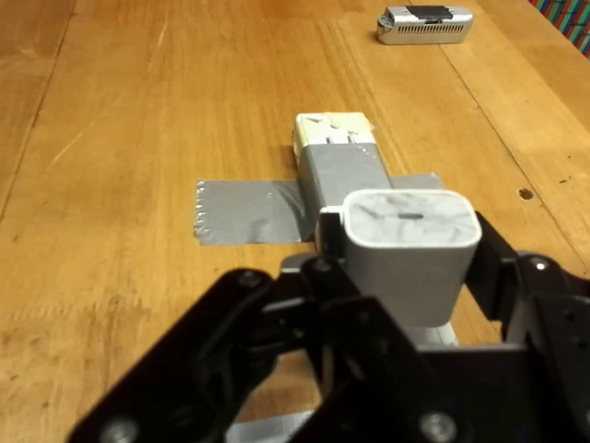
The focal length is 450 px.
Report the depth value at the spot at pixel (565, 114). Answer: I'd say 0.346 meters.
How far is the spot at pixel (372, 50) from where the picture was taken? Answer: 0.389 meters, roughly.
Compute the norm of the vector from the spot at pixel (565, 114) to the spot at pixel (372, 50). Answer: It comes to 0.167 meters.
